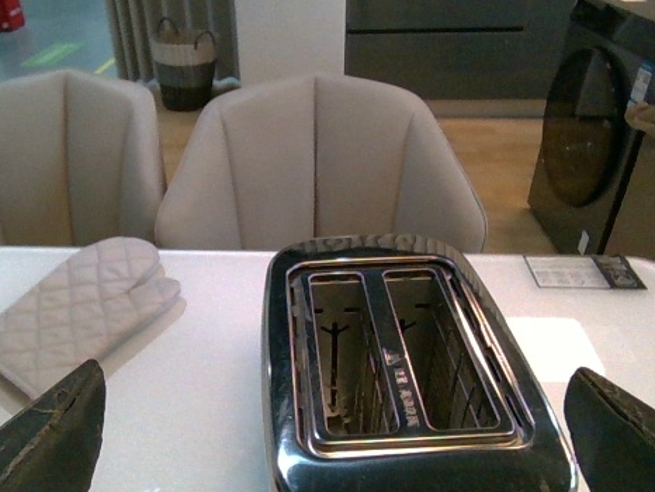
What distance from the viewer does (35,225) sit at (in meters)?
0.987

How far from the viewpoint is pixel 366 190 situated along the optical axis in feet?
3.025

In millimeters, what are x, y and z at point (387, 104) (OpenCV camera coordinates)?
(93, -221, 891)

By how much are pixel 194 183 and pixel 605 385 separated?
2.593 feet

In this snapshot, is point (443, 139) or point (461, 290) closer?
point (461, 290)

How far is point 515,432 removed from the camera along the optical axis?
0.946 feet

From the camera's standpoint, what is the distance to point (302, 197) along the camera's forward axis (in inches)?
36.30

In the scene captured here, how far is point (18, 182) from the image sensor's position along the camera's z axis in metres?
0.956

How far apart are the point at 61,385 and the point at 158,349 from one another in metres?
0.553

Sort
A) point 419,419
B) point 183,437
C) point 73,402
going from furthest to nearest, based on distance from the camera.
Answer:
point 183,437
point 419,419
point 73,402

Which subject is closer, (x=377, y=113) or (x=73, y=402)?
(x=73, y=402)

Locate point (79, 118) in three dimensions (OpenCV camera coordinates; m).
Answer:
(-0.422, -0.217, 0.928)

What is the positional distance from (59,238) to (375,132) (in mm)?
604

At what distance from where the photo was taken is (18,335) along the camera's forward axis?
0.567 meters

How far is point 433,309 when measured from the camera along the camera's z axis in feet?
1.391

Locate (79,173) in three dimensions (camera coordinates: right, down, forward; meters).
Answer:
(-0.433, -0.127, 0.952)

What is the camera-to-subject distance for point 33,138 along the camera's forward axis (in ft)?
3.079

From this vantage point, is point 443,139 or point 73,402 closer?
point 73,402

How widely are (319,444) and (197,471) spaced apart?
0.820ft

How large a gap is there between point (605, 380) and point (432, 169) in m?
0.798

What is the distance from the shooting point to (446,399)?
15.72 inches

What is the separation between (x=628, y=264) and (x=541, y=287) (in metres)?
0.139

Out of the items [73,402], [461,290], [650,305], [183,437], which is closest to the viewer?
[73,402]
